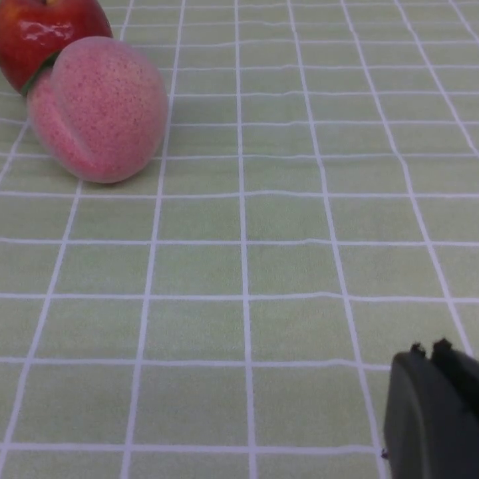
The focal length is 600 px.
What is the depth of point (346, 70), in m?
0.46
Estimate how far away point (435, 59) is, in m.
0.46
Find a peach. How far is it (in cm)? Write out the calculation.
Location: (97, 97)
Edges: (58, 161), (147, 57)
Apparent span = √((147 − 58)² + (161 − 57)²) = 137 px
True span ≈ 7.6 cm
Depth = focal length × true span / apparent span = 600 × 7.6 / 137 = 33.3 cm
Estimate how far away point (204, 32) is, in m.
0.51
